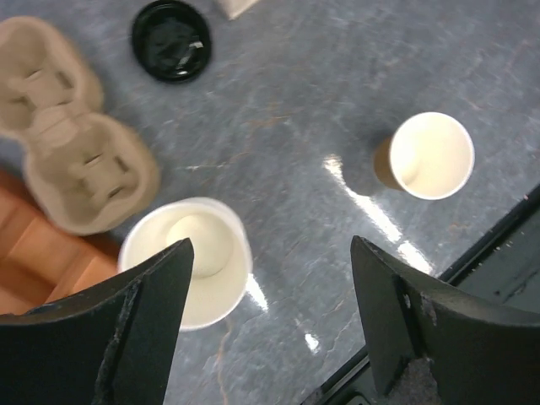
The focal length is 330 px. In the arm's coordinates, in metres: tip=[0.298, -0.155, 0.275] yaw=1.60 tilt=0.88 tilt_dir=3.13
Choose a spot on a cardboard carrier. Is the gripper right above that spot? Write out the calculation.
Cardboard carrier: at (71, 169)
Going straight down, the gripper lands at: (264, 218)
Error right in the picture ~ -0.207 m
Error up in the picture ~ 0.057 m
Picture right, in the arm's axes = (cos(yaw), sin(yaw)) = (cos(1.60), sin(1.60)) = (-0.029, 1.000)
Picture up, in the arm's axes = (-sin(yaw), cos(yaw)) = (-1.000, -0.029)
Move = error right * picture right + error up * picture up = -0.207 * (-0.029, 1.000) + 0.057 * (-1.000, -0.029) = (-0.051, -0.209) m
New position = tip + move = (0.298, -0.155) + (-0.051, -0.209) = (0.247, -0.364) m
Distance to move = sqrt((-0.051)**2 + (-0.209)**2) = 0.215 m
Lined up (within 0.02 m)? 0.215 >= 0.02, so no
